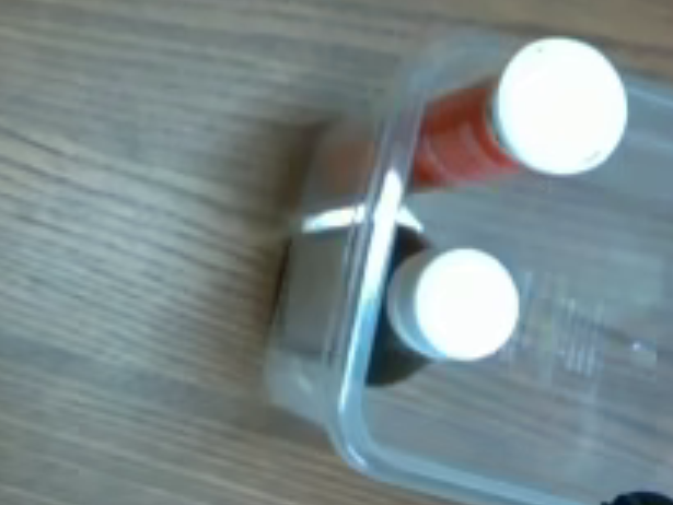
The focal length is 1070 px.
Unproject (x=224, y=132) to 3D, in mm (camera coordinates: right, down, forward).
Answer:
(-42, -44, 397)

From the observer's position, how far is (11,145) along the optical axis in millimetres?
366

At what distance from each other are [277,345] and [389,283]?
0.097 meters

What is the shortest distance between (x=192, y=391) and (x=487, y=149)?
0.485 feet

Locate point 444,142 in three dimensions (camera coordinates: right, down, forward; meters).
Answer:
(0.029, -0.032, 0.318)

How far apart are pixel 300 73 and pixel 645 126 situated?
120 millimetres

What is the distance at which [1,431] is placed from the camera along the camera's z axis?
362 millimetres

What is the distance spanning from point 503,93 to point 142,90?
15.4cm

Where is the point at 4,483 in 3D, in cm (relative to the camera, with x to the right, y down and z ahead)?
(-11.4, 8.1, 36.2)

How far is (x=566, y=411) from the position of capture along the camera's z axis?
17.55 inches

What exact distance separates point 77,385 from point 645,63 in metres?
0.264

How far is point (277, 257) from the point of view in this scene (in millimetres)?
404

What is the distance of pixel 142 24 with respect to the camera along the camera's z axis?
387 mm

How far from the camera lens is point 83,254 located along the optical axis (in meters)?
0.375

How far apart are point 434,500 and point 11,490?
0.157 meters

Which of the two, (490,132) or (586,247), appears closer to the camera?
(490,132)

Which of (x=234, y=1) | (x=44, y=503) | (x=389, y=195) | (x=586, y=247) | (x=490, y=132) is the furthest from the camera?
(x=586, y=247)

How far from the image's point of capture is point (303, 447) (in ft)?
1.328

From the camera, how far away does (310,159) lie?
410 mm

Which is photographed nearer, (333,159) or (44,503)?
(44,503)

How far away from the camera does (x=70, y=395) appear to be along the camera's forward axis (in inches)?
14.64

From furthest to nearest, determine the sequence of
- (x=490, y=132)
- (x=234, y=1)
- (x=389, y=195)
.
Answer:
(x=234, y=1)
(x=389, y=195)
(x=490, y=132)

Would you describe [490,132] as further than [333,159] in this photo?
No
